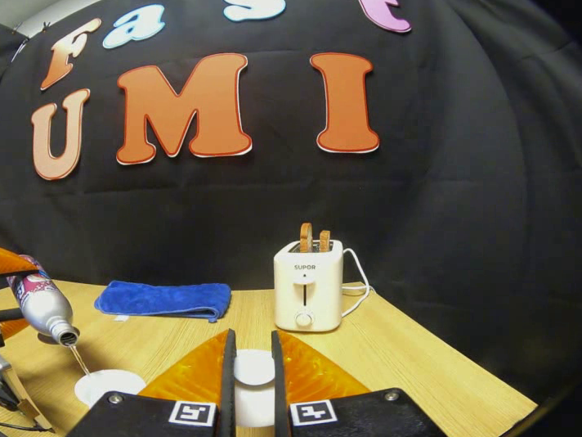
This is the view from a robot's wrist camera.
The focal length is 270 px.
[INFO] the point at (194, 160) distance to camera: 58.4 cm
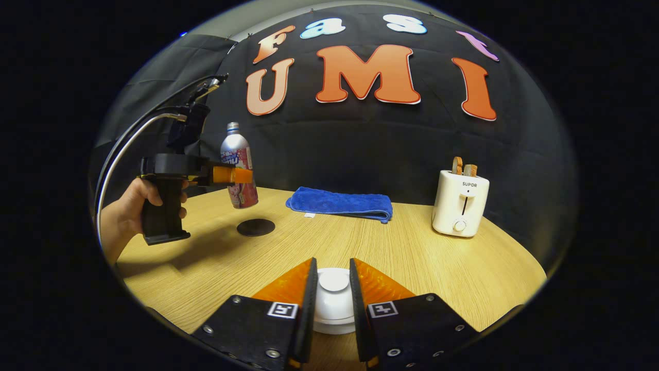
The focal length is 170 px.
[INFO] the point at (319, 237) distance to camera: 34.5 cm
